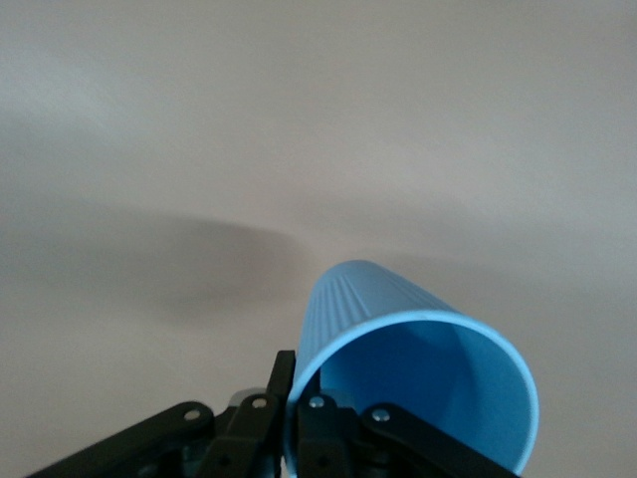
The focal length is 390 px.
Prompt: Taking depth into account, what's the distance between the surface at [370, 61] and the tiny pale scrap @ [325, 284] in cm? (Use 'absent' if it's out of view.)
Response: absent

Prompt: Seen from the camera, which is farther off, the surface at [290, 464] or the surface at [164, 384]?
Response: the surface at [164, 384]

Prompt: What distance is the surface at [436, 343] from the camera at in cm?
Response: 20.4 cm

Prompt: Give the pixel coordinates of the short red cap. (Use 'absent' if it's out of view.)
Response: absent

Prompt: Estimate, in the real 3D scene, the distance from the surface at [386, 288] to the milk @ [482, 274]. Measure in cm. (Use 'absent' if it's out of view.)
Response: absent

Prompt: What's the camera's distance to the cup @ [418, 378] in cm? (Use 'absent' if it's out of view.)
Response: 20.4 cm

